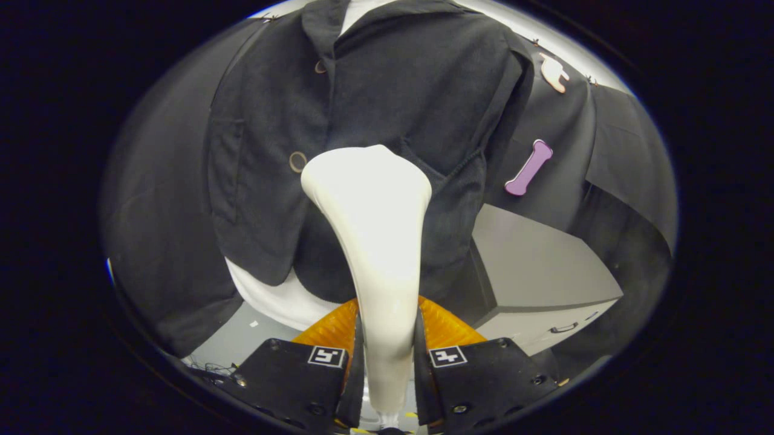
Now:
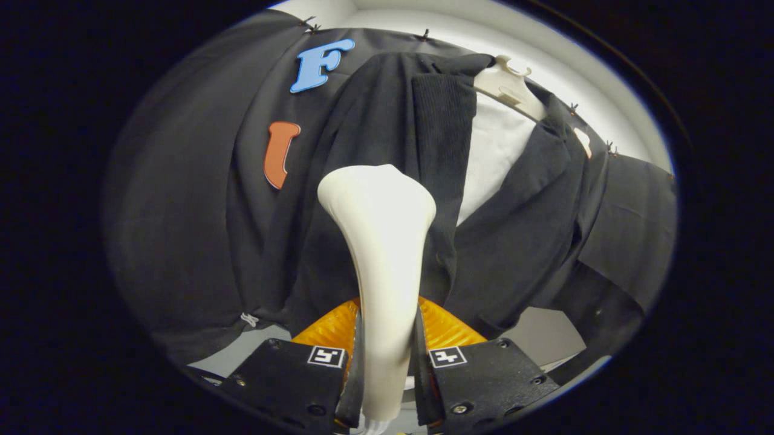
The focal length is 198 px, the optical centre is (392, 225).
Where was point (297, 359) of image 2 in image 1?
on the gripper
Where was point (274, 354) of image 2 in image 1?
on the gripper
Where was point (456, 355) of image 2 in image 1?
on the gripper
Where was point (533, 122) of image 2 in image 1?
out of view
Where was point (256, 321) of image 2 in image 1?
hidden
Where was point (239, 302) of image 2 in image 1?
hidden
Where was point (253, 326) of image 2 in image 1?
hidden
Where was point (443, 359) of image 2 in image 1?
on the gripper
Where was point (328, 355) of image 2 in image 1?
on the gripper
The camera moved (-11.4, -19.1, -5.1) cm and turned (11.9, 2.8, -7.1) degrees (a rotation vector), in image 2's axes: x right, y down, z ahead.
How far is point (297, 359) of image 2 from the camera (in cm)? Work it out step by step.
In image 1: it moves with the camera, so can't triangulate
Estimated depth ≈ 5.5 cm
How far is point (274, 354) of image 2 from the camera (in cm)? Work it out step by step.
In image 1: it moves with the camera, so can't triangulate
Estimated depth ≈ 5.3 cm
